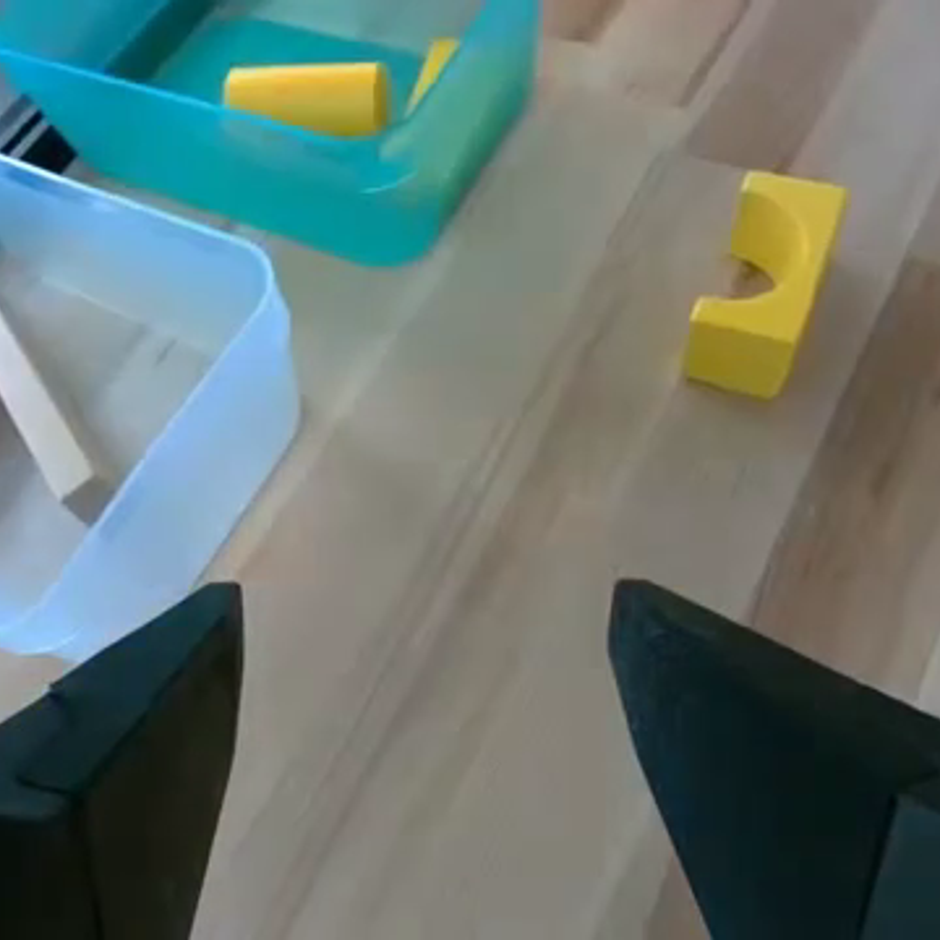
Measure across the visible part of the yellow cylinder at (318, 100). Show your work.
Actual size ≈ 6.3 cm
Opposite edges: (225, 100), (387, 100)
Size in the image = 387 - 225 = 162 px
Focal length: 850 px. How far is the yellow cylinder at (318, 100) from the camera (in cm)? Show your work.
Distance = focal length * actual size / size in the image = 850 * 6.3 / 162 = 33.1 cm
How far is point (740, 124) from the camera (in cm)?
30.3
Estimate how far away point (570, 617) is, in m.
0.235
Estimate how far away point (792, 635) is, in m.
0.221
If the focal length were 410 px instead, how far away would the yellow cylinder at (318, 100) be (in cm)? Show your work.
Distance = focal length * actual size / size in the image = 410 * 6.3 / 162 = 15.9 cm
